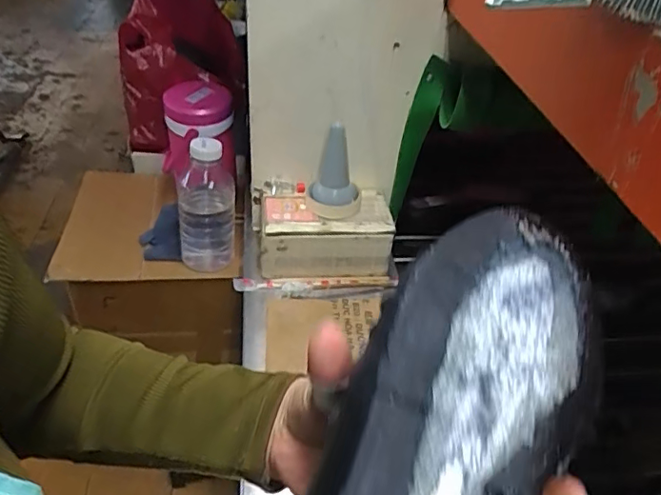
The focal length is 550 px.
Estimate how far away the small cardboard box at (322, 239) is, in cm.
83.6
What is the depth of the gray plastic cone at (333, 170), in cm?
79.0
